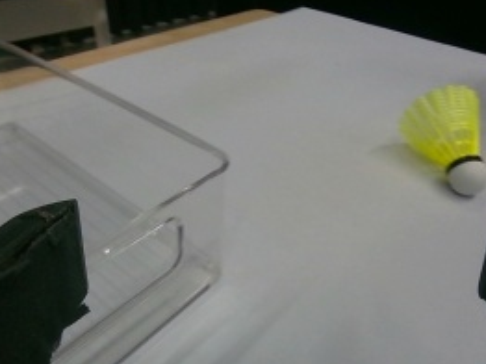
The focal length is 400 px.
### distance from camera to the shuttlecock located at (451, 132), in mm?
307 mm

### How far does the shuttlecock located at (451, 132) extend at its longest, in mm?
77 mm

